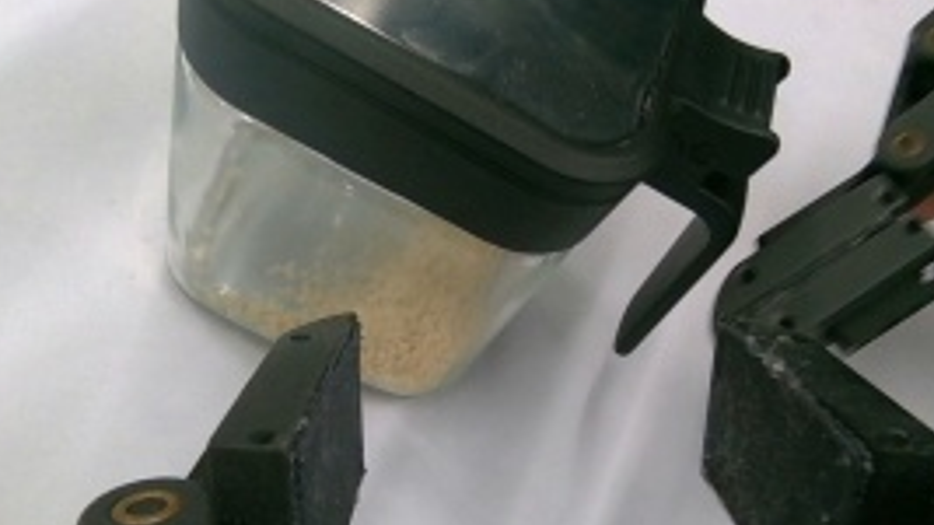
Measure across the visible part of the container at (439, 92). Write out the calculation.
Physical size: about 9.9 cm
Edge pixels: (173, 169), (753, 169)
Apparent size = 753 - 173 = 580 px
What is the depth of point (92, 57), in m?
0.184
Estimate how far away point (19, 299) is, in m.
0.155
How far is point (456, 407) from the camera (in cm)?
18.1
